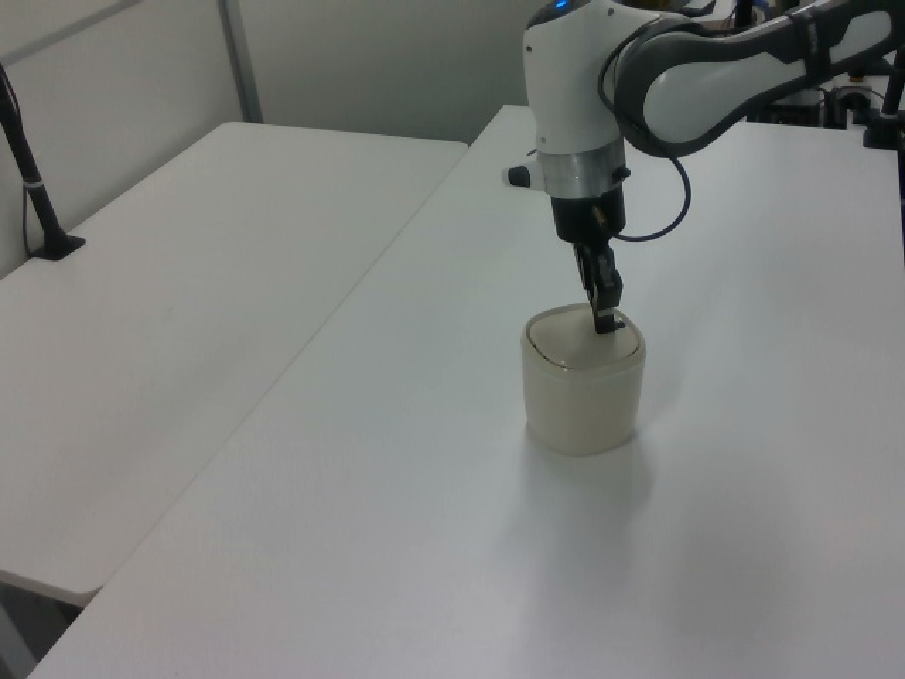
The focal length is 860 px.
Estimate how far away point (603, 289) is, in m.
0.891
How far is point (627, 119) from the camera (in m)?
0.744
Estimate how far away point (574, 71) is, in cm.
79.4
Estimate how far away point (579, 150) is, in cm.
83.6
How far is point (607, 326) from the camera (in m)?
0.969
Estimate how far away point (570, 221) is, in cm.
88.5
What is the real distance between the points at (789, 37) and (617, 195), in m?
0.228
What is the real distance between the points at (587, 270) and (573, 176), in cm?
12.0
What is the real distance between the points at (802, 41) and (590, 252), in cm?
28.5
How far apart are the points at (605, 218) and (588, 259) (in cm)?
5.3
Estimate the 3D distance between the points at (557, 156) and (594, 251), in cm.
11.0
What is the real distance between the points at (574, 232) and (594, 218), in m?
0.026
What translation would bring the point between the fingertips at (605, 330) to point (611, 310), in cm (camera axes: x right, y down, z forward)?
0.3, -2.2, -2.0
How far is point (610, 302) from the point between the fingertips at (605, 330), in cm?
6.0
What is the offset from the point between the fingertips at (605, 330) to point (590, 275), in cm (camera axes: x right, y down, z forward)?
-2.7, -5.9, -5.6
